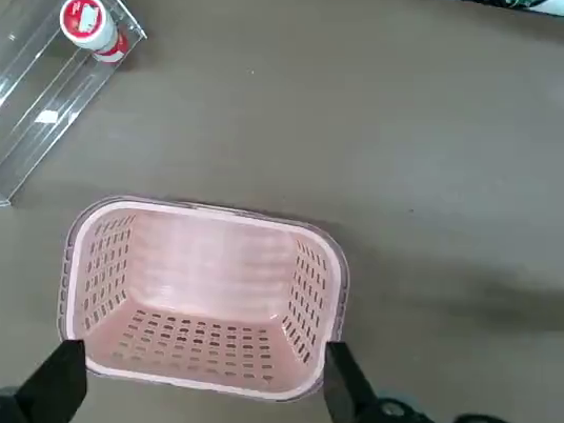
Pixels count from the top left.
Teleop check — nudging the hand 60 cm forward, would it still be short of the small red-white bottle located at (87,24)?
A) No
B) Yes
A)
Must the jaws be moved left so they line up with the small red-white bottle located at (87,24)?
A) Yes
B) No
A)
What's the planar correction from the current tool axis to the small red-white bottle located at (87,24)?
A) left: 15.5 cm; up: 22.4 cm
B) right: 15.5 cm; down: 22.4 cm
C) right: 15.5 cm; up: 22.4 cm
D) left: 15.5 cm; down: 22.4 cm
A)
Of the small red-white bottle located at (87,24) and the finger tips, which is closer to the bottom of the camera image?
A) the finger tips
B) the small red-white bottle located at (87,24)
A)
